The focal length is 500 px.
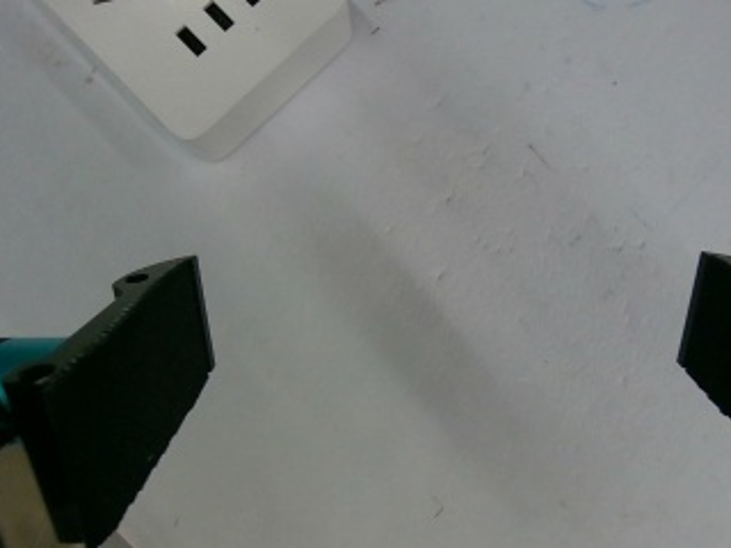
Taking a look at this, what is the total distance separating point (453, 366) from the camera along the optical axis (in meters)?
0.206

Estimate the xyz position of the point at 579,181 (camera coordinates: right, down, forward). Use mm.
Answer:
(92, -40, 209)

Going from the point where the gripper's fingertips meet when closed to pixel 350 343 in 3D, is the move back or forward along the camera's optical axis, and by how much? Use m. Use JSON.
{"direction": "forward", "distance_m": 0.096}

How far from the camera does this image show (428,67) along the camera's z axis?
21.3cm

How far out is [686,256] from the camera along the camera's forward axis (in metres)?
0.206

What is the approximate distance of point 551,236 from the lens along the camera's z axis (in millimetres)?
208

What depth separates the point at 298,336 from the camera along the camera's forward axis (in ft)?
0.684

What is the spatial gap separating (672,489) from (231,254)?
211 mm

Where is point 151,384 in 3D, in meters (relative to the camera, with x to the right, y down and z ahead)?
(-0.033, 0.017, 0.080)

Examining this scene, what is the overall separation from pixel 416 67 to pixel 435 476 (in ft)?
0.569

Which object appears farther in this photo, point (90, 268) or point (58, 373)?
point (90, 268)

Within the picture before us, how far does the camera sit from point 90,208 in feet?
0.701

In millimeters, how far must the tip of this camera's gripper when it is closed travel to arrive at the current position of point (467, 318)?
100

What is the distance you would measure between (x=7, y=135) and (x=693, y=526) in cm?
33.2

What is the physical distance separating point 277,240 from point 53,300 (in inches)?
3.76

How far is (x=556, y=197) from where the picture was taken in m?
0.208

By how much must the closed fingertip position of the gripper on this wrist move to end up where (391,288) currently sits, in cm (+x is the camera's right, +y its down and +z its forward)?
(-0.4, 0.0, 9.7)

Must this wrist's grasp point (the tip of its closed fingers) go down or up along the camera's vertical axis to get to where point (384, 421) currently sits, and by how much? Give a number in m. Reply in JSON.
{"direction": "down", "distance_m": 0.055}

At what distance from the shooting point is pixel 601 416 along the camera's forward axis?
0.667ft

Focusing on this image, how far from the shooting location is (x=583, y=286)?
20.6 centimetres

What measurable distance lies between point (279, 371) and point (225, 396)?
0.97 inches

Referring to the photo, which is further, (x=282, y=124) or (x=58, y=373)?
(x=282, y=124)

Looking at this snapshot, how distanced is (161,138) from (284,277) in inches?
3.11

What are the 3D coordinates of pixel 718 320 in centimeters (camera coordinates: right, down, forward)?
(6.3, 0.8, 8.5)
